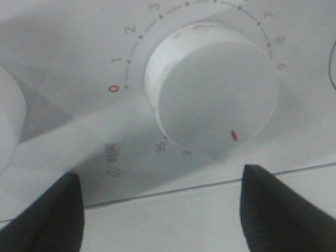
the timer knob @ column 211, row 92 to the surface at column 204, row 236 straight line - 7.1 cm
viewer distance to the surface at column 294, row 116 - 12.2 cm
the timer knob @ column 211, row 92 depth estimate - 9.4 cm
